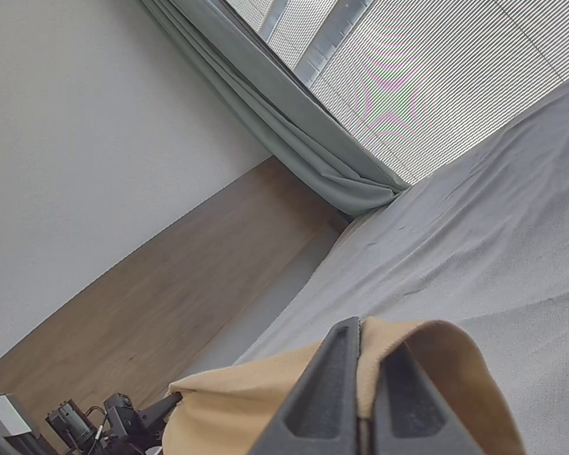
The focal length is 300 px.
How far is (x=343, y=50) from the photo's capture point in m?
0.987

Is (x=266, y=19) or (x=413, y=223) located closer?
(x=413, y=223)

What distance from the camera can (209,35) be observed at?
1163mm

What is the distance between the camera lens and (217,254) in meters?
1.118

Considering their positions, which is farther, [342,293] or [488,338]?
[342,293]

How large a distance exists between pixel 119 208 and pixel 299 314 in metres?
0.731

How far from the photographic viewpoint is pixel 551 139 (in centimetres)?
38.3

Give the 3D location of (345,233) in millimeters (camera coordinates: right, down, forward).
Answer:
(250, 27, 1242)

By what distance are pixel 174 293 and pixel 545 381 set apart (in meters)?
1.019

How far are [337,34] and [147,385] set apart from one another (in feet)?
4.422

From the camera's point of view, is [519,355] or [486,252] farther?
[486,252]

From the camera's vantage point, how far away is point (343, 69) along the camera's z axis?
3.397ft

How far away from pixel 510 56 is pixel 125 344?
4.803 ft

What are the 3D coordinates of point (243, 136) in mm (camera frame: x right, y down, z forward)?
(-201, -412, 1362)

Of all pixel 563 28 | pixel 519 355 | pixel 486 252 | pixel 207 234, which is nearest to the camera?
pixel 519 355

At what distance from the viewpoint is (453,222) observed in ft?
1.672

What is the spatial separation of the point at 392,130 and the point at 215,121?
2.619 ft

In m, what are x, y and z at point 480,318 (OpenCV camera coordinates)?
(0.201, 0.108, 0.277)

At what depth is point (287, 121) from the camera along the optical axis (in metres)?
1.177

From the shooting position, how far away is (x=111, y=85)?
119.9 centimetres

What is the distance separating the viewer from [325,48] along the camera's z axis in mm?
1040

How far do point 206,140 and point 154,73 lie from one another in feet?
1.472

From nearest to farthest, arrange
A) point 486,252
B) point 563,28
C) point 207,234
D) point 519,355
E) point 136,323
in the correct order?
1. point 519,355
2. point 486,252
3. point 563,28
4. point 136,323
5. point 207,234
